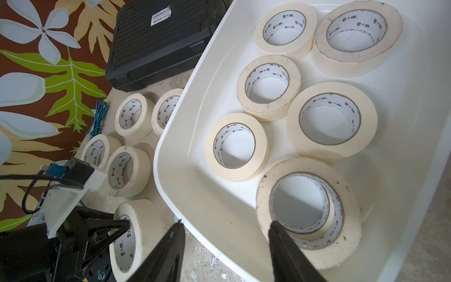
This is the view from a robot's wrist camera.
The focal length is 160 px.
Input: How far is the tape roll at (357,33) from the end of the gripper fingers?
(a) 15 inches
(b) 2 inches
(c) 4 inches
(d) 8 inches
Output: a
